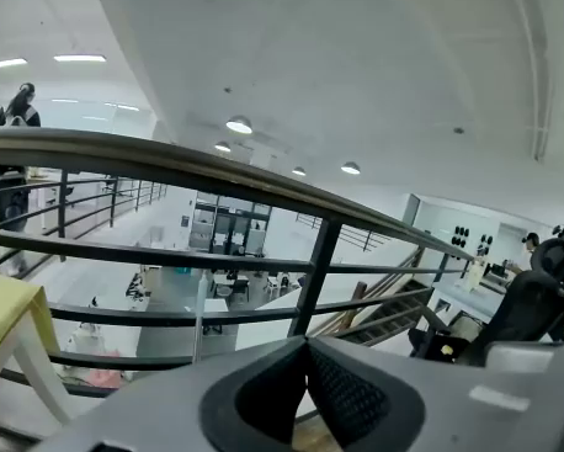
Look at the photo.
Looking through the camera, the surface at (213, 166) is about 0.37m away.
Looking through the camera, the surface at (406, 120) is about 2.79m away.
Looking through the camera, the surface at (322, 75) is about 2.87m away.
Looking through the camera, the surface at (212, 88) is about 3.28m away.
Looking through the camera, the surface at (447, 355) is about 0.64m away.
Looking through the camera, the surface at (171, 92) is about 2.85m away.
